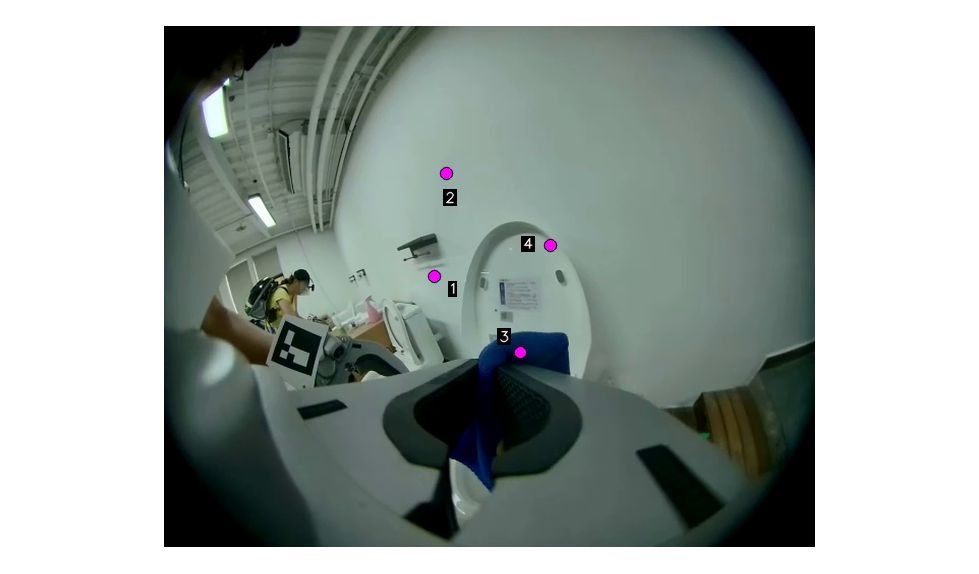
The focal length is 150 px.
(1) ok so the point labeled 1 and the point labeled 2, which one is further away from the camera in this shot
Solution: the point labeled 1
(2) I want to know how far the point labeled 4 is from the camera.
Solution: 43.3cm
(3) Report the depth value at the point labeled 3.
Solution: 10.2cm
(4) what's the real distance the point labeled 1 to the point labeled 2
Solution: 57.2cm
